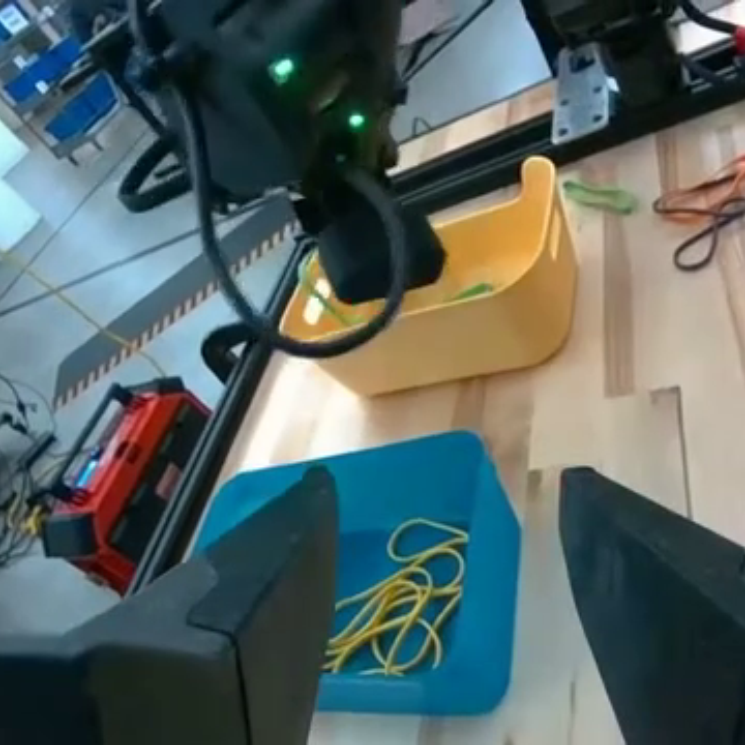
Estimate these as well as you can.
<question>Taking min over x of the image's centre point and the yellow basket seen at (489, 332), which would be picked, the object or the centre?</question>
<answer>the centre</answer>
<question>If you guide a person sharing the camera's view toward the yellow basket seen at (489, 332) by clock directions, with 12 straight ahead, is it closer to 3 o'clock or 9 o'clock?</question>
<answer>3 o'clock</answer>
